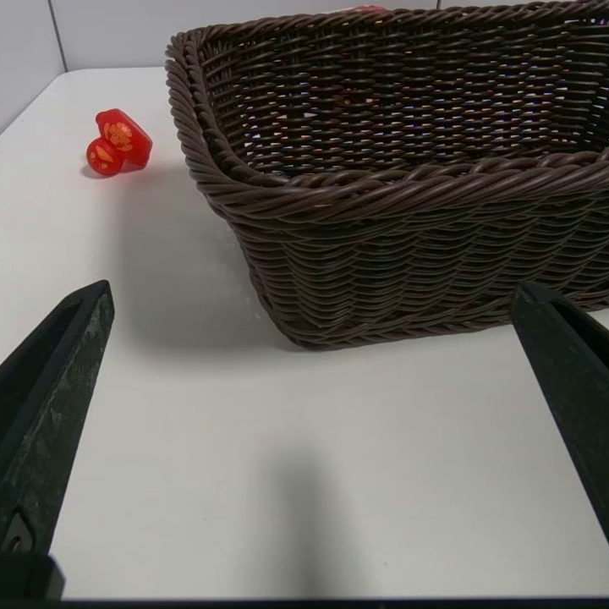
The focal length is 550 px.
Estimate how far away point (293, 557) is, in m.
0.22
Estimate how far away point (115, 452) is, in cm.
25.3
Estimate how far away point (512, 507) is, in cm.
23.0
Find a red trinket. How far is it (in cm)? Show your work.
Position in the image: (117, 142)
Endpoints: (112, 176), (128, 116)
Span in the image = sqrt((128 - 112)^2 + (176 - 116)^2) = 62 px
Physical span: about 5.2 cm
Distance from the camera = focal length * physical span / span in the image = 550 * 5.2 / 62 = 46.1 cm
